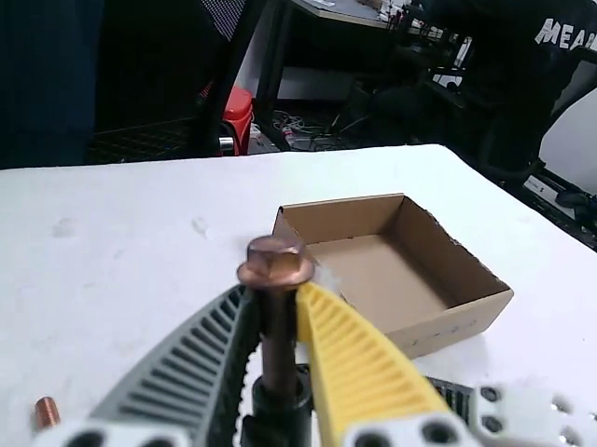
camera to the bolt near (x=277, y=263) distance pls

Its depth is about 11.7 cm.

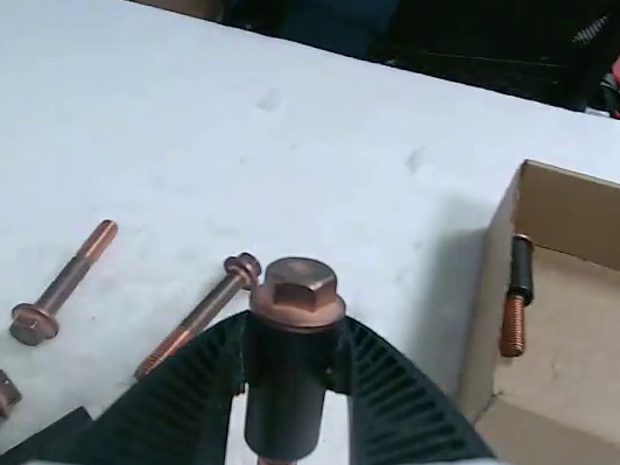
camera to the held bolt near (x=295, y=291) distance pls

Its depth is about 11.2 cm.

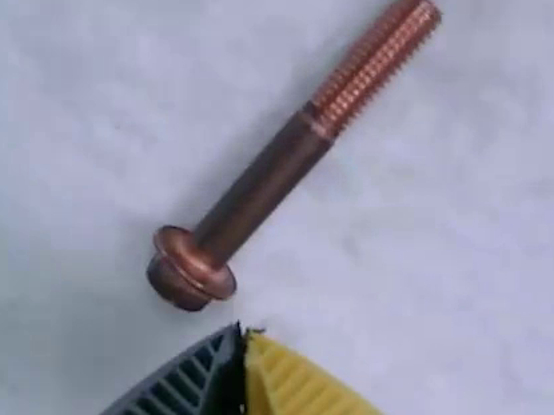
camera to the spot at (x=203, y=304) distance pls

Its depth is about 13.2 cm.

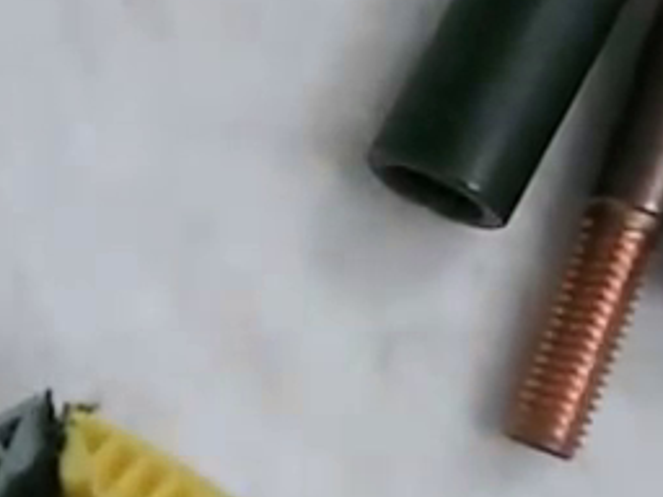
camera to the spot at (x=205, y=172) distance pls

Its depth is about 14.1 cm.

